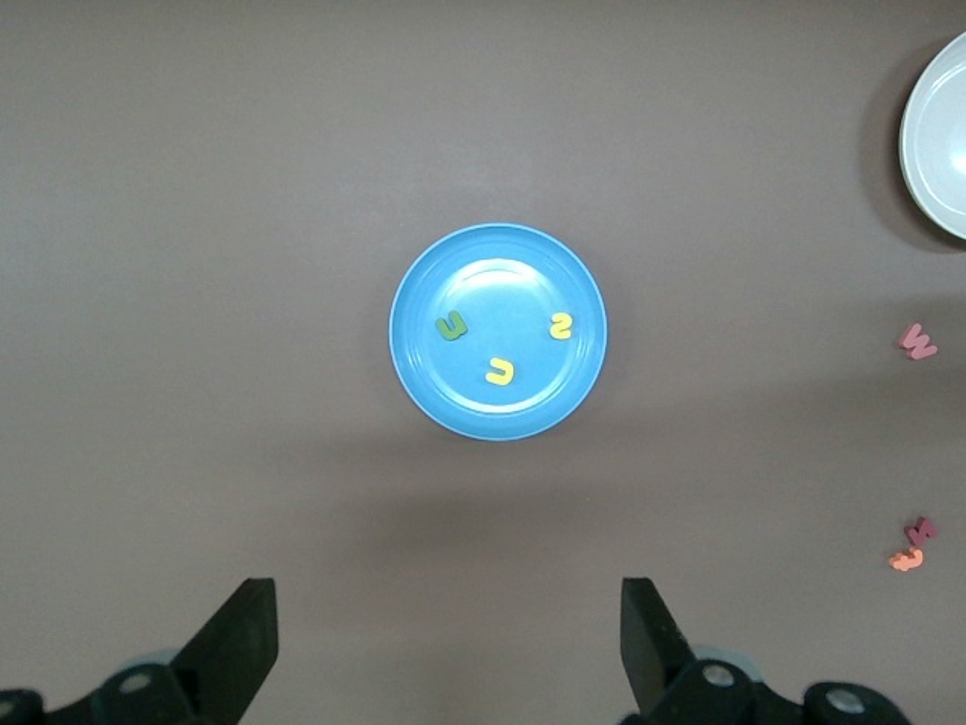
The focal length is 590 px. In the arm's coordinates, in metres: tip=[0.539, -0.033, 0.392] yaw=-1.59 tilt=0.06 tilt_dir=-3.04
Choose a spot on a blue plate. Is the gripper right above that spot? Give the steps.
Blue plate: pixel (453, 397)
Spot straight below the gripper: (473, 374)
Error right in the picture ~ -0.020 m
Error up in the picture ~ -0.021 m
Picture right, in the arm's axes = (cos(yaw), sin(yaw)) = (cos(-1.59), sin(-1.59)) = (-0.019, -1.000)
Picture up, in the arm's axes = (-sin(yaw), cos(yaw)) = (1.000, -0.019)
Move = error right * picture right + error up * picture up = -0.020 * (-0.019, -1.000) + (-0.021) * (1.000, -0.019) = (-0.021, 0.020) m
Goal = tip + move = (0.539, -0.033) + (-0.021, 0.020) = (0.518, -0.013) m
Length of the move = sqrt((-0.021)**2 + 0.020**2) = 0.029 m
Lined up (within 0.02 m)? 0.029 >= 0.02, so no
